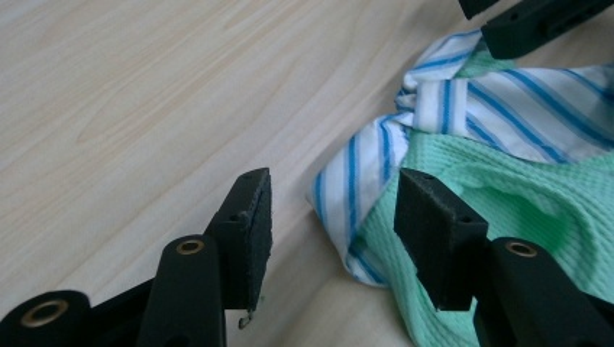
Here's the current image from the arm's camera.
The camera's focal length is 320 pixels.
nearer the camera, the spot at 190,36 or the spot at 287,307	the spot at 287,307
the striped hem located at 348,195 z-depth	12.3cm
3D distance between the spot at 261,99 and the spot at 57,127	10.1cm
